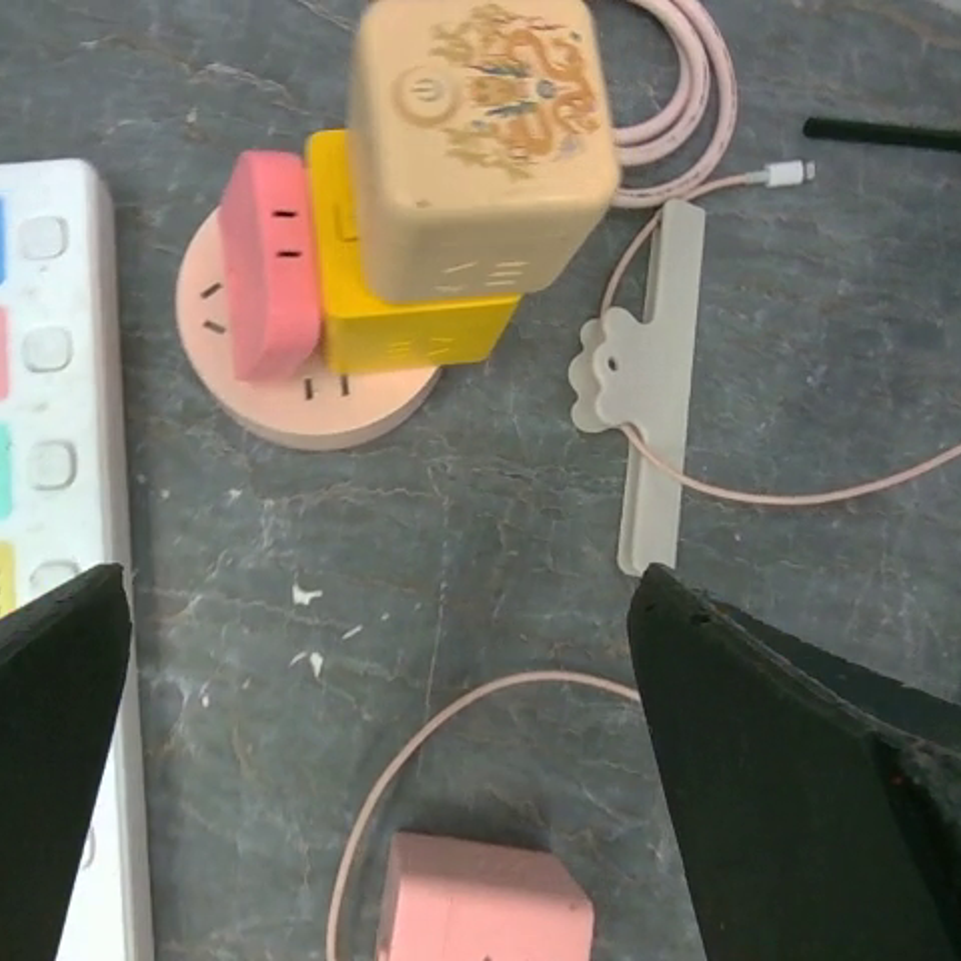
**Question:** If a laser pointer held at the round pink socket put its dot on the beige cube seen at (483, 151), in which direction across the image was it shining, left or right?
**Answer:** right

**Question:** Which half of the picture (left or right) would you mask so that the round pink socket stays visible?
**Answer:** right

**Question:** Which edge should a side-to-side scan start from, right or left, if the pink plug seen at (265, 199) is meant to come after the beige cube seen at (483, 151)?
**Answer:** right

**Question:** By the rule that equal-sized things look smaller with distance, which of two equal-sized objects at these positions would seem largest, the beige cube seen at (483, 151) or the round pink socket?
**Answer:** the beige cube

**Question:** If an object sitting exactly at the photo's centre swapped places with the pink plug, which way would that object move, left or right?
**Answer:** left

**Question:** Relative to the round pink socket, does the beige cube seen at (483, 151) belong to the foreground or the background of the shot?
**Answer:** the foreground

